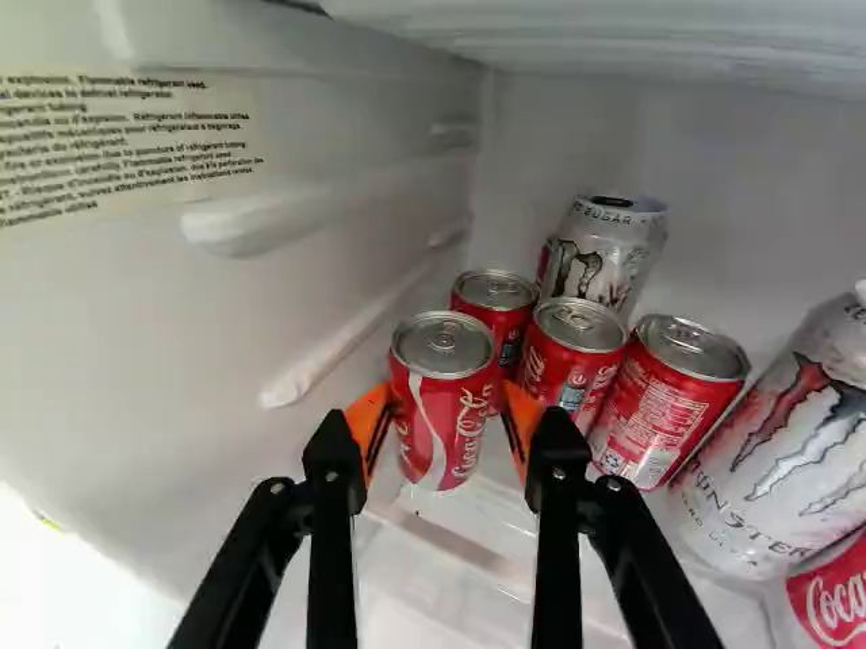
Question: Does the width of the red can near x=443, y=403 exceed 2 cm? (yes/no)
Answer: Yes.

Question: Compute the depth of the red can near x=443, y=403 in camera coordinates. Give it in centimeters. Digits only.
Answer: 15.5

